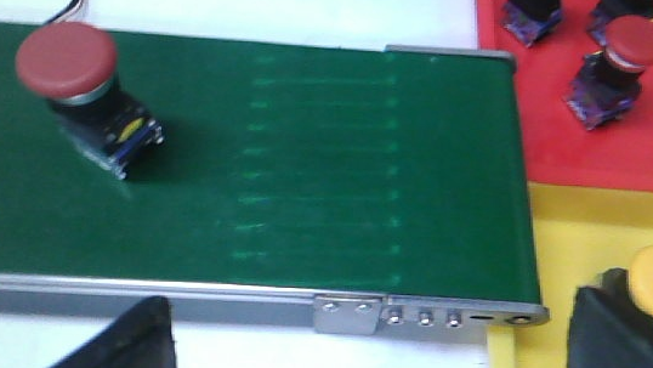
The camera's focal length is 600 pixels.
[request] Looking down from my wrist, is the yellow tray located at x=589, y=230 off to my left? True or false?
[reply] false
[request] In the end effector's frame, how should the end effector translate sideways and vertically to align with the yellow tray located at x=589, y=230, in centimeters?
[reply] 13.5 to the right, then 9.6 down
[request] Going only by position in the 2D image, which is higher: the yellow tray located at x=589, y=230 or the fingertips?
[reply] the yellow tray located at x=589, y=230
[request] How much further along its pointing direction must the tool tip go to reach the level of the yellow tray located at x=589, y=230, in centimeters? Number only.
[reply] 24.7
